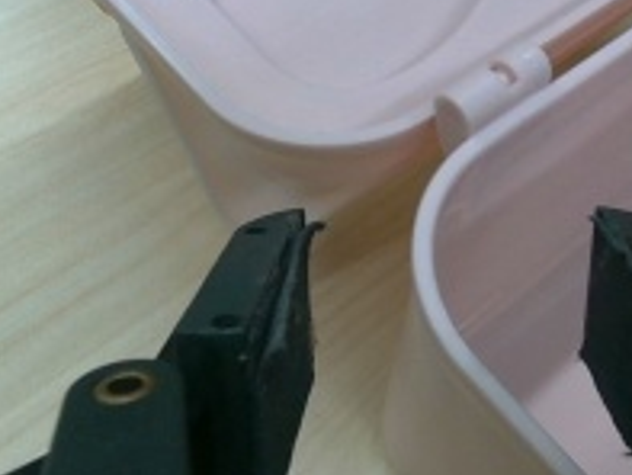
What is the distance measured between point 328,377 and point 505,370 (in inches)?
2.22

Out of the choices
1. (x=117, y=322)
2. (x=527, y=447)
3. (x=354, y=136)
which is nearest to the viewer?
(x=527, y=447)

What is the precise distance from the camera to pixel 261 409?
0.075 metres

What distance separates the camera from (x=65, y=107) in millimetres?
266

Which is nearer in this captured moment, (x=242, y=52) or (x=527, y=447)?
(x=527, y=447)

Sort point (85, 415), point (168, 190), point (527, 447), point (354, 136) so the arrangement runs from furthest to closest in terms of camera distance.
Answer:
point (168, 190) → point (354, 136) → point (527, 447) → point (85, 415)

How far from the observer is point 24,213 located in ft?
0.806

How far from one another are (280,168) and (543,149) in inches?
2.21

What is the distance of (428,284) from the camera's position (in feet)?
0.309

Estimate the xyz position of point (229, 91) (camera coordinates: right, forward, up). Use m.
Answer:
(-0.017, 0.139, 0.029)

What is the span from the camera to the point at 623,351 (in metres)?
0.086

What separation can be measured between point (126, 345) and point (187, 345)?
0.523 ft

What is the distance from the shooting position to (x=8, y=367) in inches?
8.76

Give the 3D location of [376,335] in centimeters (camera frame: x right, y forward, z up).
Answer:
(2.0, 22.6, -3.1)

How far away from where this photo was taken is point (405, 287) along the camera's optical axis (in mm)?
233

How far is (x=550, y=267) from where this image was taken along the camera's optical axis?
0.762 feet

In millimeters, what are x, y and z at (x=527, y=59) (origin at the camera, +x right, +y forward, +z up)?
(35, 112, 30)

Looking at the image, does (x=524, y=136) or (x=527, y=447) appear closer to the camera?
(x=527, y=447)

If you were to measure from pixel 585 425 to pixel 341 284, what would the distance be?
3.53 inches

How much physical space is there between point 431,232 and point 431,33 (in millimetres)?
76

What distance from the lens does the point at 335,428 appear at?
0.213 metres

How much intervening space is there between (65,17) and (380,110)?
0.199 meters

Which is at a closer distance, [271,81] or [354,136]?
[354,136]
